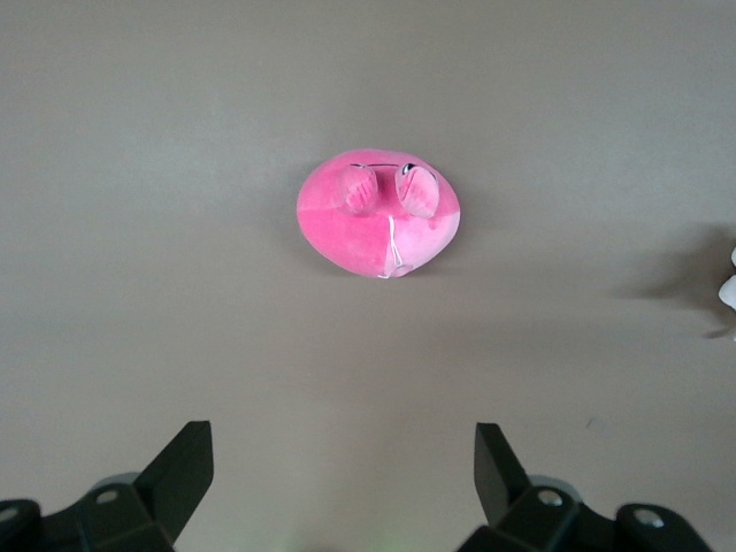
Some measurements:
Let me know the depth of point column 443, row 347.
63.0 centimetres

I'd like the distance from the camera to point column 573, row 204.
59.4 centimetres

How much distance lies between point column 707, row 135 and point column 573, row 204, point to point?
19.0 centimetres

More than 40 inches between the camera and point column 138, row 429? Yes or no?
no

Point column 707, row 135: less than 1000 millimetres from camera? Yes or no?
yes

